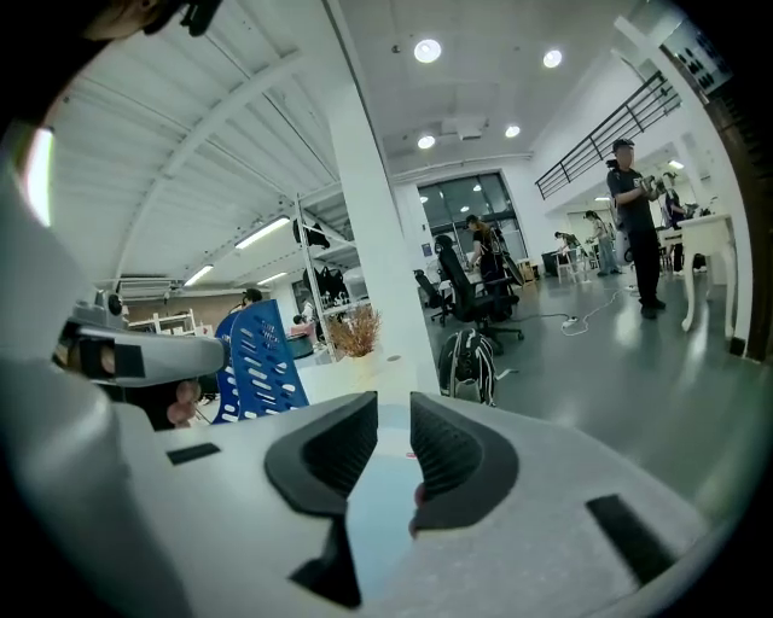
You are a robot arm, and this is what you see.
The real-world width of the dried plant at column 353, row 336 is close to 17.6 cm.
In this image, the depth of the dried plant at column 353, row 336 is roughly 58.9 cm.
